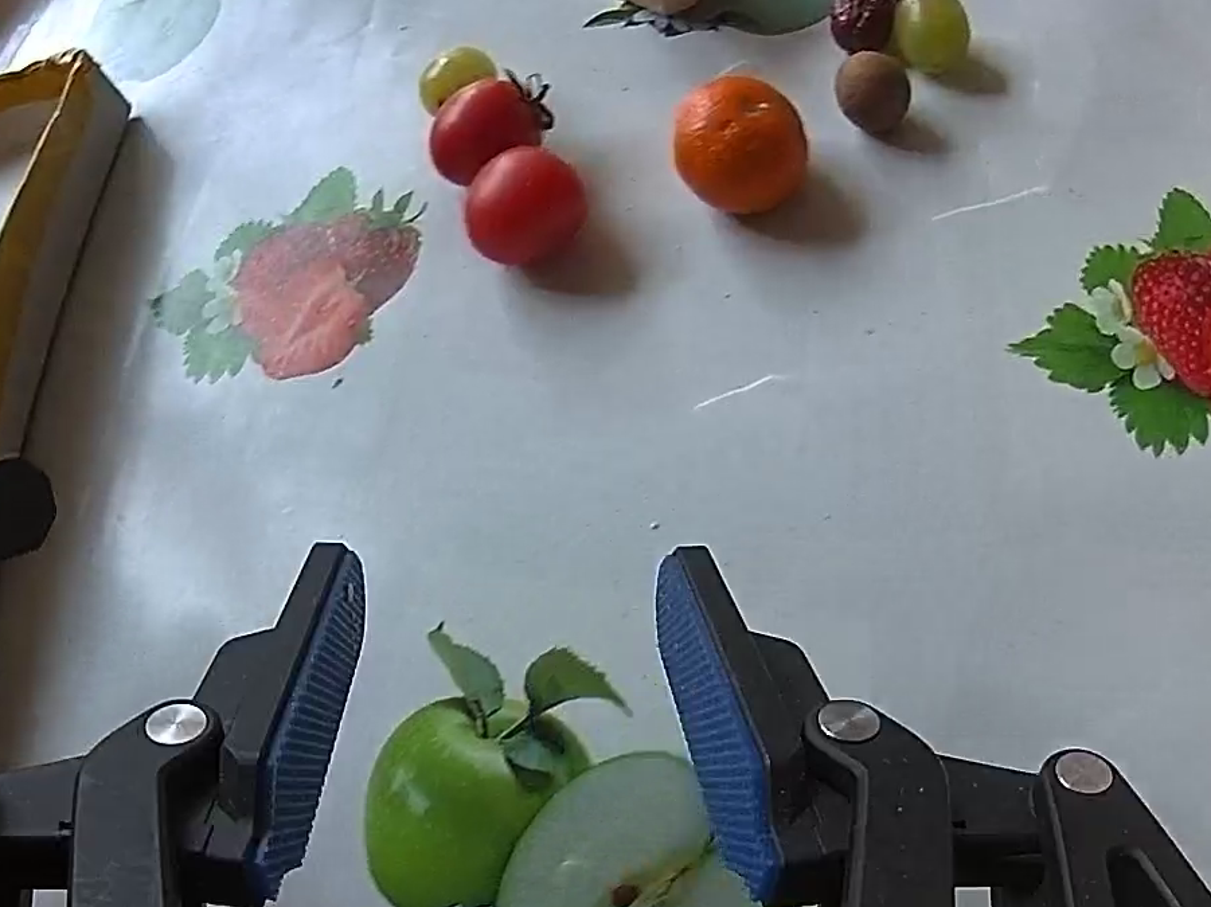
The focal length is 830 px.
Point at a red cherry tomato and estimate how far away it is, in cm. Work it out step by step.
Location: (523, 207)
Edge pixels: (479, 251), (568, 162)
Apparent size = sqrt((568 - 479)^2 + (251 - 162)^2) = 126 px
Real size ≈ 3.2 cm
Distance = focal length * real size / apparent size = 830 * 3.2 / 126 = 21.1 cm
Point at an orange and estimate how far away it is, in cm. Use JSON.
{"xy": [739, 145], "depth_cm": 18.8}
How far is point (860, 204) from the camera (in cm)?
19.8
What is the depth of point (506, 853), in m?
0.144
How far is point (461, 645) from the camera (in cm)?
17.3
